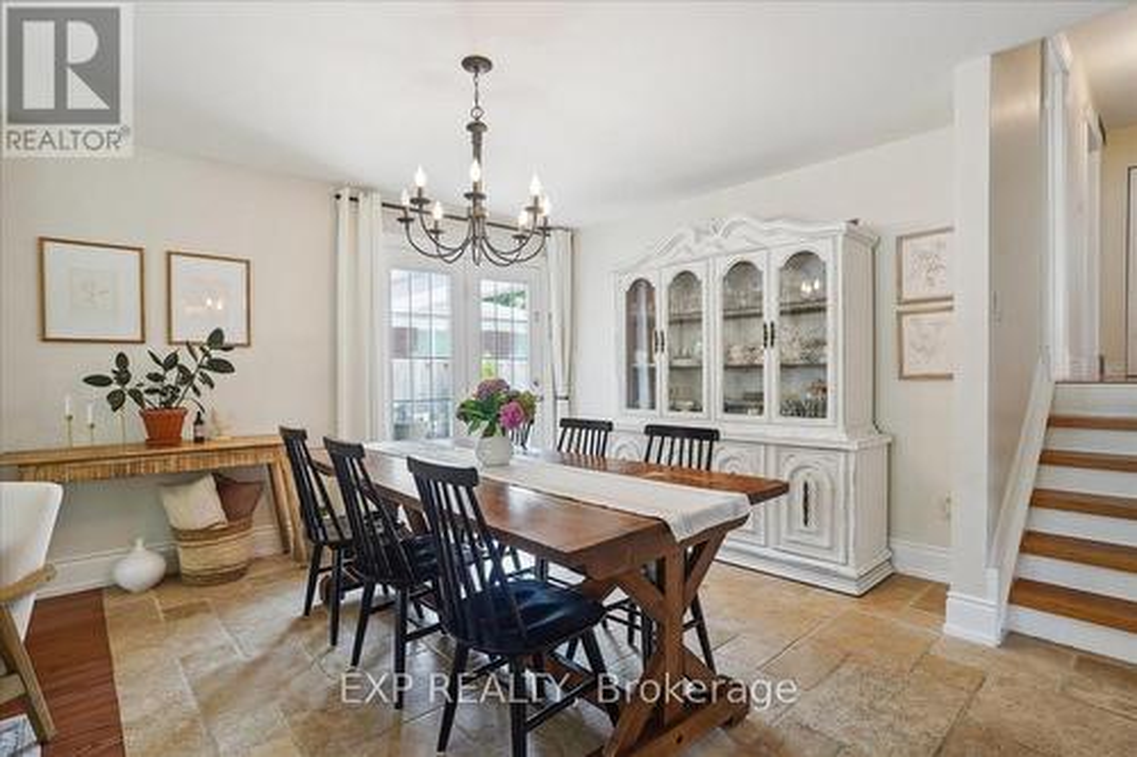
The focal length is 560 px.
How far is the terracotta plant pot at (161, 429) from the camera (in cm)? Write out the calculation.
Edges: (140, 414), (187, 414)
Real span ≈ 27.0 cm
Apparent span = 187 − 140 = 47 px
Distance from the camera = focal length × real span ÷ apparent span = 560 × 27.0 ÷ 47 = 321.7 cm
